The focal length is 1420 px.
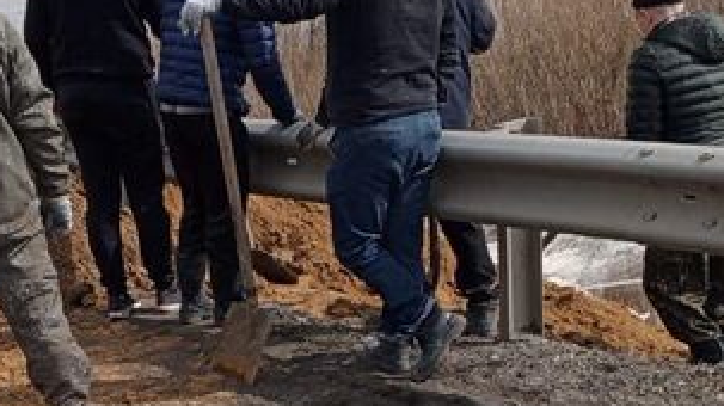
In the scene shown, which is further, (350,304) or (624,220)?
(350,304)

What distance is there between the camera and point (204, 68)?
6.28 metres

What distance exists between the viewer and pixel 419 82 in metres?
5.67

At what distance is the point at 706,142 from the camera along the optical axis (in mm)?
6461

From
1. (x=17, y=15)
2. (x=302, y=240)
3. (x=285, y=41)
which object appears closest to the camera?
(x=302, y=240)

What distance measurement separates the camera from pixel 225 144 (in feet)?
19.4

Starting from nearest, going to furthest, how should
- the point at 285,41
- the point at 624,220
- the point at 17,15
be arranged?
1. the point at 624,220
2. the point at 285,41
3. the point at 17,15

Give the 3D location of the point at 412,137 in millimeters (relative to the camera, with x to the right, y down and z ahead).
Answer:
(194, -258, 5653)

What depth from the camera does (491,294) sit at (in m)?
6.32

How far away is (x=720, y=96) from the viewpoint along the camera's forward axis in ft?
21.3

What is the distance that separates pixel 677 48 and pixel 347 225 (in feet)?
5.97

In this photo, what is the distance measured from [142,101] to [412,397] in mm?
2120

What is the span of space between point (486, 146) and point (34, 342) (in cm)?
198

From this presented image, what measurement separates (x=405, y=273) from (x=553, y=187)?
0.67 meters

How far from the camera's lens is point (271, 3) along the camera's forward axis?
542cm

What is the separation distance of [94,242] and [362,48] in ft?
6.61

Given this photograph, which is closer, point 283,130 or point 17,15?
point 283,130

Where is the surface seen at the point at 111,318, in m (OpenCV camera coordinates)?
(-1.22, 0.57, 6.87)

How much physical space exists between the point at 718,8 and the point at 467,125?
709 centimetres

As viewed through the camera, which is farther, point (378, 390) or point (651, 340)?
point (651, 340)

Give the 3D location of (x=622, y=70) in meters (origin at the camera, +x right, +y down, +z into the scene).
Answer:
(2.21, -1.13, 12.51)

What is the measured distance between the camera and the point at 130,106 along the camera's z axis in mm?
6623

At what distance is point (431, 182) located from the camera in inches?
236
